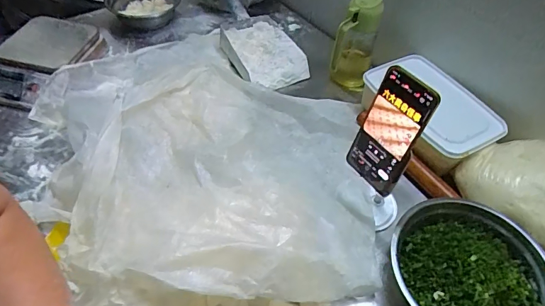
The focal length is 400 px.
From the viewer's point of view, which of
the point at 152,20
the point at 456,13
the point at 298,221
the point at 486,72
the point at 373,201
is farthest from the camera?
the point at 152,20

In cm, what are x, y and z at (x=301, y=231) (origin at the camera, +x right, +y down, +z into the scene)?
(3.8, 10.2, 51.3)

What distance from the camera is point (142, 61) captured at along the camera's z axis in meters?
0.81

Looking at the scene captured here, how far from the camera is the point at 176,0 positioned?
36.90 inches

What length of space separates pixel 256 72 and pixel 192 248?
42.5cm

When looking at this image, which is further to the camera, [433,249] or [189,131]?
[189,131]

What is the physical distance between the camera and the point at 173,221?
0.53 metres

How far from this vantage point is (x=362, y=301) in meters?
0.53

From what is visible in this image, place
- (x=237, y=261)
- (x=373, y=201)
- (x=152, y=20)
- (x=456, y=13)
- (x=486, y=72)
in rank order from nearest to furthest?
1. (x=237, y=261)
2. (x=373, y=201)
3. (x=456, y=13)
4. (x=486, y=72)
5. (x=152, y=20)

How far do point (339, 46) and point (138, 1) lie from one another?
0.51m

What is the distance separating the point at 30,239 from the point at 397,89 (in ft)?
1.35

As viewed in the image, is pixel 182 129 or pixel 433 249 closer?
pixel 433 249

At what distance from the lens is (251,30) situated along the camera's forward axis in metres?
0.87

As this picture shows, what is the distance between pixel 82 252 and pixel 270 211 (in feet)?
0.76

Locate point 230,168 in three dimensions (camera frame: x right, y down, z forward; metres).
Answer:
(-0.061, 0.022, 0.581)

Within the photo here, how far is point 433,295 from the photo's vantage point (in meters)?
0.50

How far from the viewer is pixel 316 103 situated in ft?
2.48

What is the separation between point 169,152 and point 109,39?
440mm

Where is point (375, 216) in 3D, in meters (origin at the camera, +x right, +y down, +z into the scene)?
(0.158, 0.097, 0.606)

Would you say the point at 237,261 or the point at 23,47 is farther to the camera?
the point at 23,47

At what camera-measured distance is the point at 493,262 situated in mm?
509

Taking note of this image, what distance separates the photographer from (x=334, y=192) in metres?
0.63

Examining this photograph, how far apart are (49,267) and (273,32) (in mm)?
668
